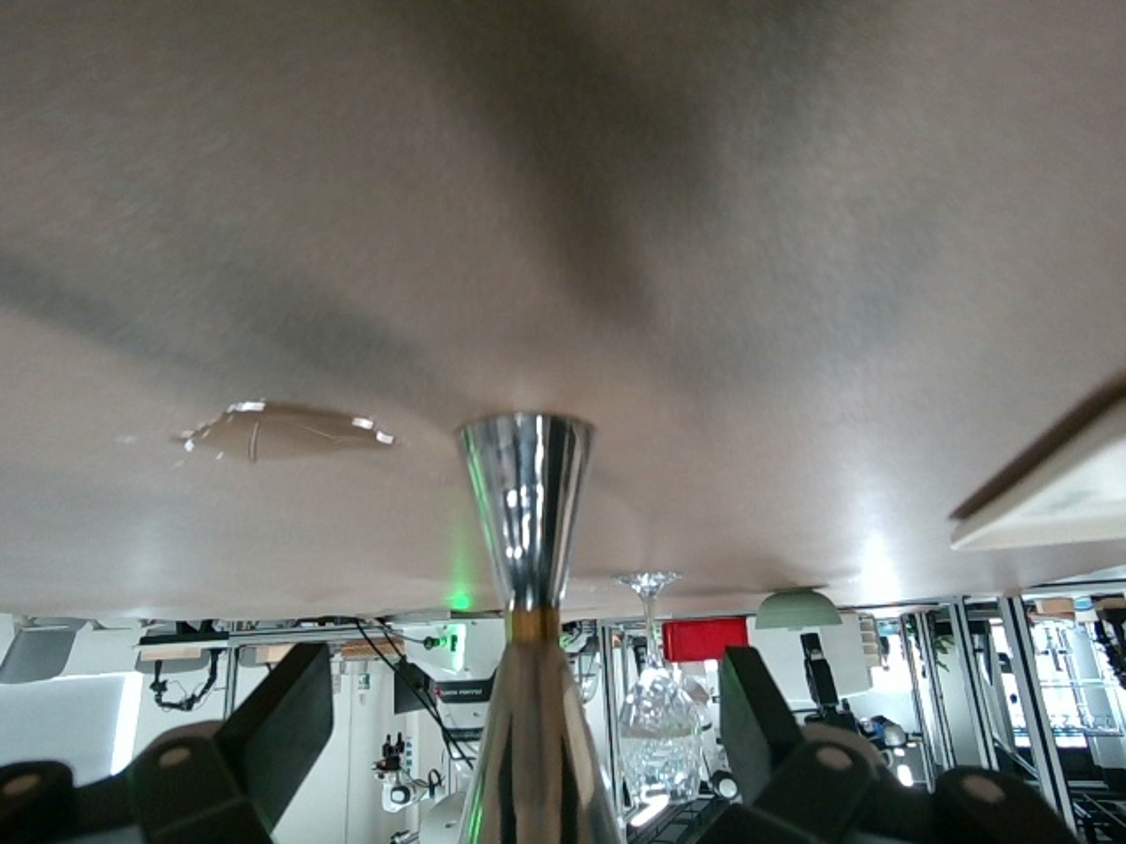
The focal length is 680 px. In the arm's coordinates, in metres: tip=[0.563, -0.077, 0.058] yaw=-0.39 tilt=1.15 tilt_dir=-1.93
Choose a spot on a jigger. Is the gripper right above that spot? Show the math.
Jigger: at (525, 581)
Spot straight below the gripper: (525, 687)
Error right in the picture ~ 0.000 m
Error up in the picture ~ -0.006 m, after correcting for the viewing angle (in raw pixels, the point is above the landing spot)
Picture right, in the arm's axes = (cos(yaw), sin(yaw)) = (cos(-0.39), sin(-0.39)) = (0.925, -0.380)
Picture up, in the arm's axes = (-sin(yaw), cos(yaw)) = (0.380, 0.925)
Move = error right * picture right + error up * picture up = 0.000 * (0.925, -0.380) + (-0.006) * (0.380, 0.925) = (-0.002, -0.006) m
Goal = tip + move = (0.563, -0.077) + (-0.002, -0.006) = (0.561, -0.083) m
Length of the move = sqrt((-0.002)**2 + (-0.006)**2) = 0.006 m
Lined up (within 0.02 m)? 0.006 < 0.02, so yes
